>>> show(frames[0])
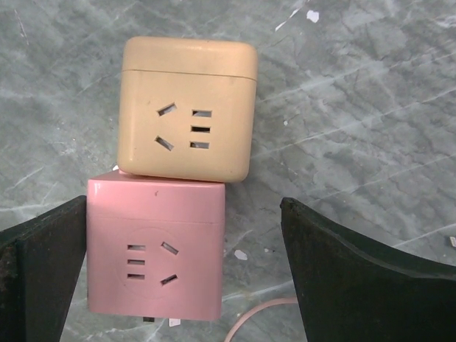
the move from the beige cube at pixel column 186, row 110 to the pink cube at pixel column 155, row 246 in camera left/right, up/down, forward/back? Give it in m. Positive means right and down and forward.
[-0.013, 0.056, 0.004]
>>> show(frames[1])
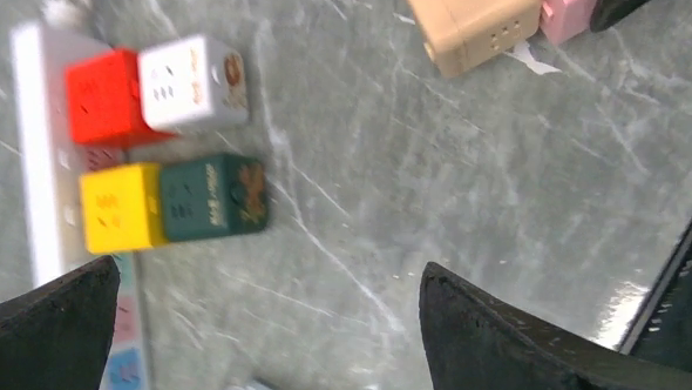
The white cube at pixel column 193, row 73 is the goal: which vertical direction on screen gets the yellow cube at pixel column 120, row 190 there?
up
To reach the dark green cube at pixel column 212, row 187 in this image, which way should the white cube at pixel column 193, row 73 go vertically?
down
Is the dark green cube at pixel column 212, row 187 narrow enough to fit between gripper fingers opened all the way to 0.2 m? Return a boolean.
True
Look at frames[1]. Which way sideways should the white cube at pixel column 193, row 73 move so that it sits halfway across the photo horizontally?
right
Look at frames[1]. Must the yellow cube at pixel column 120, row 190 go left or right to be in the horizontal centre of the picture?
right
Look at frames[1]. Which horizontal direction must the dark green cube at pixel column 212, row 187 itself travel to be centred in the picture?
right
